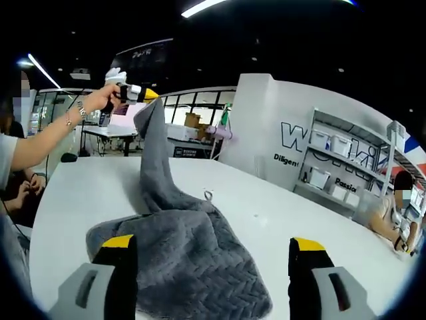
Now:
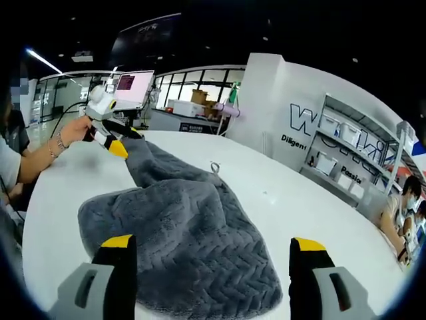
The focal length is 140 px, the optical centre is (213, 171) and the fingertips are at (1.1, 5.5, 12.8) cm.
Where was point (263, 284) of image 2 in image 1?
[253, 297]
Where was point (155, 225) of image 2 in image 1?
[155, 249]
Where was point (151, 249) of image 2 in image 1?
[153, 268]
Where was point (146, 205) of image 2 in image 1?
[146, 232]
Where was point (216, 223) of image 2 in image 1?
[209, 246]
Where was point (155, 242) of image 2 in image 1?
[156, 263]
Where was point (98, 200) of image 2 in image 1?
[104, 226]
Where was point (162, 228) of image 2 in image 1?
[162, 251]
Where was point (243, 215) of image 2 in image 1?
[234, 238]
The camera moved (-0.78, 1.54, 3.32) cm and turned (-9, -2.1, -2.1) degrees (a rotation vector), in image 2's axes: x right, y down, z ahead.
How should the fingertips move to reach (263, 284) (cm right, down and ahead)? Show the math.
Match in image 1: (253, 297)
Lens distortion: too large to triangulate
Estimated depth ~ 13.4 cm
Right of the camera ~ 6.9 cm
Down from the camera ~ 15.4 cm
Offset = (right, down, depth) - fingertips = (6.9, 15.4, 13.4) - (1.1, 5.5, 12.8) = (5.8, 9.9, 0.6) cm
Between the fingers? no
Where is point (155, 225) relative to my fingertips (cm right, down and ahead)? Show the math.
Match in image 1: (155, 249)
Lens distortion: too large to triangulate
Estimated depth ~ 15.7 cm
Right of the camera ~ -7.3 cm
Down from the camera ~ 6.9 cm
Offset = (right, down, depth) - fingertips = (-7.3, 6.9, 15.7) - (1.1, 5.5, 12.8) = (-8.4, 1.4, 2.9) cm
Between the fingers? no
